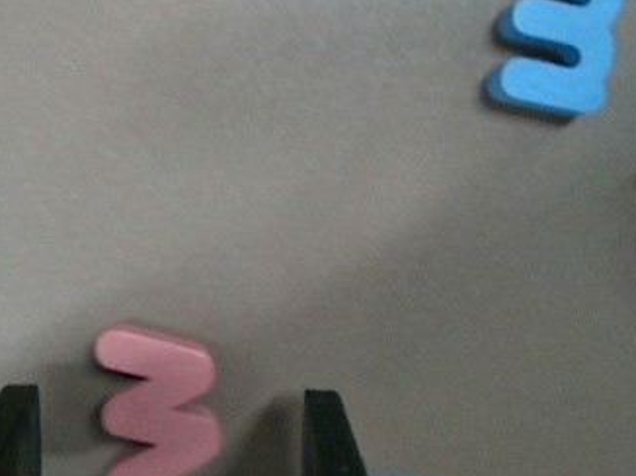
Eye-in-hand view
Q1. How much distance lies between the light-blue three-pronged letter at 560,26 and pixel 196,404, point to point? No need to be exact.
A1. 0.12 m or so.

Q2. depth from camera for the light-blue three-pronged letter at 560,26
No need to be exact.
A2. It's about 0.17 m away.

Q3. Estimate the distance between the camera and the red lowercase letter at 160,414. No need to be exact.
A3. I'd say 0.16 m.

